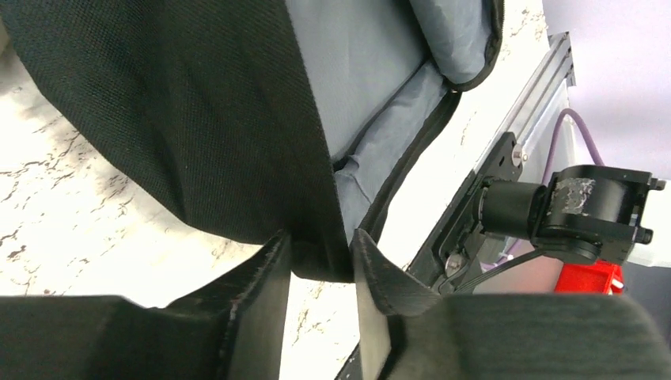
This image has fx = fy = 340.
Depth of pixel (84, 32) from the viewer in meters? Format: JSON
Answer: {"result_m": 0.114}
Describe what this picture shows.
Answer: A gripper with two dark fingers reaches toward black and grey fabric on a white, dark-speckled surface, with black robotic hardware and a red object at the right.
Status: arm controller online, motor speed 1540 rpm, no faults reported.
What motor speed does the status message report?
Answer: 1540 rpm
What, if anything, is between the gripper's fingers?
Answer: The gripper's fingers are at the edge of a piece of black fabric.
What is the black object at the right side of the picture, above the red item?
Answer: It is a black mechanical part with a cylindrical section, which looks like part of a robot arm.
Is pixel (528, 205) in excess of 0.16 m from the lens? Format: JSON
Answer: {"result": true}
